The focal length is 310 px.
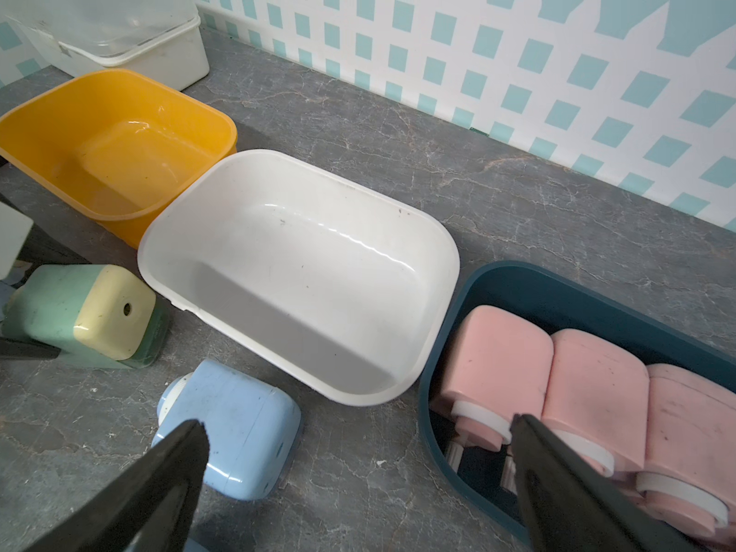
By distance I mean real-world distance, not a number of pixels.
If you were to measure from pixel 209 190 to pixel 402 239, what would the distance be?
0.20m

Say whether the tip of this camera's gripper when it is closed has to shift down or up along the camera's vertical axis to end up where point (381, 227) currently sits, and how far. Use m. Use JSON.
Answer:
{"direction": "up", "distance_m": 0.094}

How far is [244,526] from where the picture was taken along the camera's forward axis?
8.33 inches

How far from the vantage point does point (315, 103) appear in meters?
0.46

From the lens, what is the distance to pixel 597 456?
178 mm

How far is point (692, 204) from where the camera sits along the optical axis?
1.318 ft

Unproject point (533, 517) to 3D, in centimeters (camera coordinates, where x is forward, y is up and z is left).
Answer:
(8.6, -6.0, -4.4)

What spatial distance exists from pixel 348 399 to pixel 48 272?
0.23 m

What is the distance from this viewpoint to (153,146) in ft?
1.28

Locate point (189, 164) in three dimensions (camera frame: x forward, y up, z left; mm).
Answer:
(375, 131, 225)

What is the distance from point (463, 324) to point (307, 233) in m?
0.19

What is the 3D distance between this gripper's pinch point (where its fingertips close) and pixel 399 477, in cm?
16.4

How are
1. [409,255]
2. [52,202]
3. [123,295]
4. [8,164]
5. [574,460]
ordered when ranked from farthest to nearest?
[8,164]
[52,202]
[409,255]
[123,295]
[574,460]

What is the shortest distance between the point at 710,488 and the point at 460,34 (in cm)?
46.4

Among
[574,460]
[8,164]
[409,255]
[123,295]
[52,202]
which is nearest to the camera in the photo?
[574,460]

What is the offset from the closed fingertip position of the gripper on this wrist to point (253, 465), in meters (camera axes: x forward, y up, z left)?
(0.067, -0.045, 0.058)

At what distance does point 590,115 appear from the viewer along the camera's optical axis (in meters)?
0.39

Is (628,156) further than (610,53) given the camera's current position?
Yes

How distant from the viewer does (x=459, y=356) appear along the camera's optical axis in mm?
203

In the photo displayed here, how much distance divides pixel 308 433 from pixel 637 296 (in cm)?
34.0

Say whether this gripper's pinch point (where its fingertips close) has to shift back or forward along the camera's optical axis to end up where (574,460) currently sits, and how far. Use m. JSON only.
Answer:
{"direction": "back", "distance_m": 0.022}

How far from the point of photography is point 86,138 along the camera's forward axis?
0.38 meters

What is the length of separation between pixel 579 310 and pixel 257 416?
0.25 m

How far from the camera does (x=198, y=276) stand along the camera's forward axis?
301 mm

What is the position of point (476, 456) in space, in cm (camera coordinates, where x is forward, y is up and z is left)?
(24.1, -12.7, -8.1)

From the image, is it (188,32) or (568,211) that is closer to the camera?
(568,211)

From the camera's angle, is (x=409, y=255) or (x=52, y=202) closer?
(x=409, y=255)
